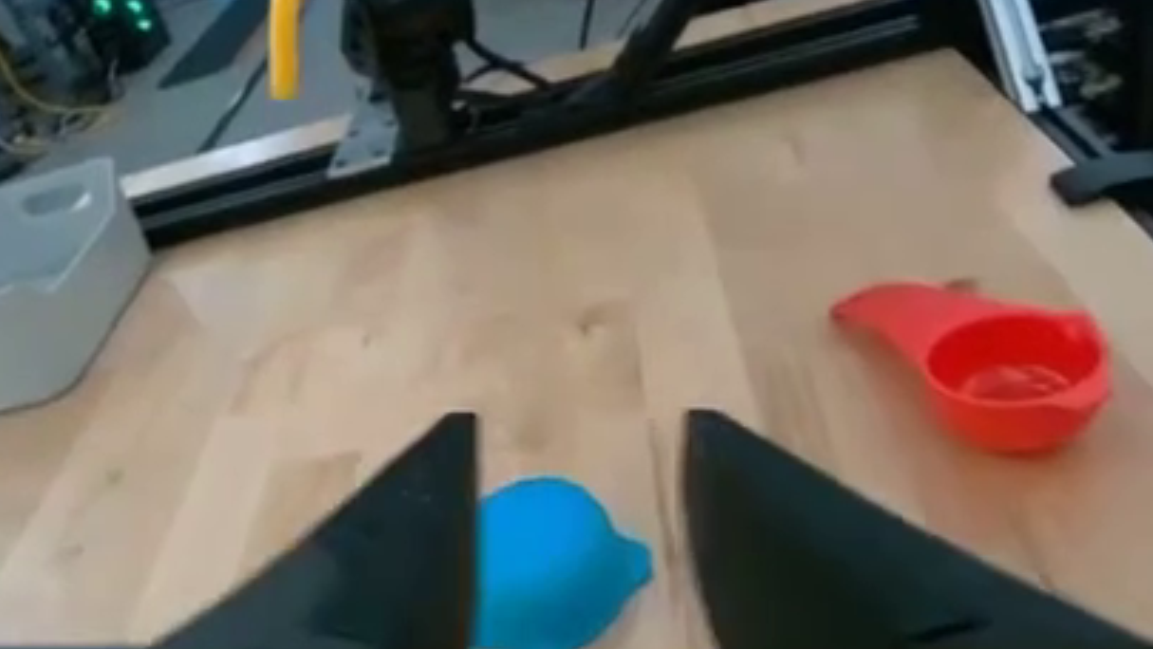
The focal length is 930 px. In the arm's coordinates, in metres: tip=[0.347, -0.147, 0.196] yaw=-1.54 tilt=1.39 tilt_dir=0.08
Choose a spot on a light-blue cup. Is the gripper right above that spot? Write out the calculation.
Light-blue cup: at (565, 567)
Where the gripper would land: below the picture
Offset right in the picture ≈ -0.034 m
Offset up in the picture ≈ 0.146 m
Picture right, in the arm's axes = (cos(yaw), sin(yaw)) = (cos(-1.54), sin(-1.54)) = (0.031, -1.000)
Picture up, in the arm's axes = (-sin(yaw), cos(yaw)) = (1.000, 0.031)
Move = offset right × picture right + offset up × picture up = -0.034 × (0.031, -1.000) + 0.146 × (1.000, 0.031) = (0.145, 0.039) m
New position = tip + move = (0.347, -0.147) + (0.145, 0.039) = (0.492, -0.108) m
Length of the move = √(0.145² + 0.039²) = 0.150 m
Lined up (within 0.02 m)? 0.150 ≥ 0.02, so no
